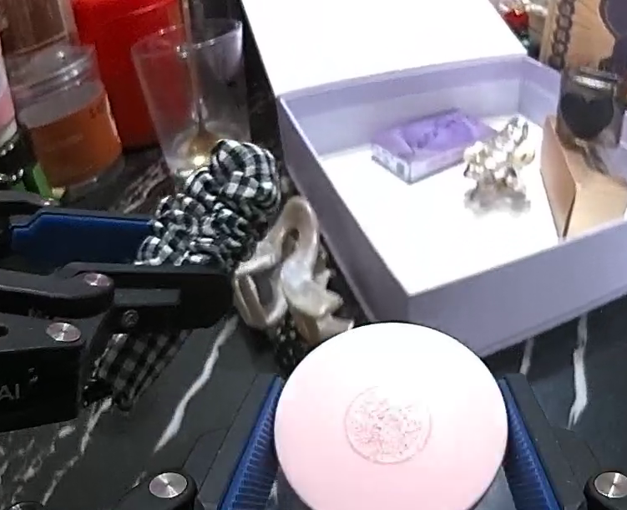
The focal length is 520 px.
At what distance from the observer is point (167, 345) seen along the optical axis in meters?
0.149

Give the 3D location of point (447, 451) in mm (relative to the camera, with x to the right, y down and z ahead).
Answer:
(26, 39, 95)

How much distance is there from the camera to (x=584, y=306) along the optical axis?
24.7cm

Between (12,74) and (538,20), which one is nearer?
(12,74)

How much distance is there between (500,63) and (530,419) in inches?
14.83

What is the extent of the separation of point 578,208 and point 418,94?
0.176m

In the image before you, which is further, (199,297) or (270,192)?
(270,192)

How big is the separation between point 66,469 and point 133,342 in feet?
0.438

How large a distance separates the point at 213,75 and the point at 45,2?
0.164 meters

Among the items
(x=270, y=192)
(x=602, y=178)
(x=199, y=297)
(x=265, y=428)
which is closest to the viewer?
(x=265, y=428)

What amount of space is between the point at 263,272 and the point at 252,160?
0.379ft

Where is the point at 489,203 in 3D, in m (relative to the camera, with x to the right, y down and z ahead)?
(0.117, -0.035, 0.329)

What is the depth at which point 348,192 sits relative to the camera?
357 millimetres

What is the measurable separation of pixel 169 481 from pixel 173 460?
155mm

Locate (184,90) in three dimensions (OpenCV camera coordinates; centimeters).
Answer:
(-9.5, -11.5, 34.8)

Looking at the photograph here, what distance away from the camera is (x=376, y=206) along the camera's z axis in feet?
1.116

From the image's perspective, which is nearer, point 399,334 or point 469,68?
point 399,334

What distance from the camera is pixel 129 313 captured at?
0.408 feet

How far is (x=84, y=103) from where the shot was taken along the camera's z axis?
37.1cm

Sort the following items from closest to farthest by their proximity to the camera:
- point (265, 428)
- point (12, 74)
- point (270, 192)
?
point (265, 428), point (270, 192), point (12, 74)

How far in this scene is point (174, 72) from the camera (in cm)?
33.5

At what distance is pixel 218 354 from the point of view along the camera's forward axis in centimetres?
26.5

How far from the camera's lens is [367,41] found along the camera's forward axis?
1.280 feet
